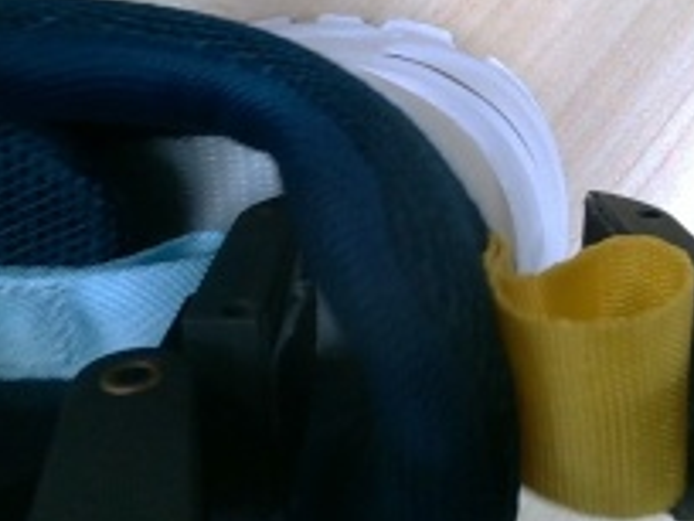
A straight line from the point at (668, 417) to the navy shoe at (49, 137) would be 0.096 m long.
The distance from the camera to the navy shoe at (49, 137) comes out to 0.116 m.
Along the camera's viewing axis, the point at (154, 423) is 0.066 m out.
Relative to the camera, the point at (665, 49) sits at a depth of 0.160 m.
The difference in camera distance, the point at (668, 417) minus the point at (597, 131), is -0.089 m.
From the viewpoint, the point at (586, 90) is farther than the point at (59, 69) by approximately 0.071 m.
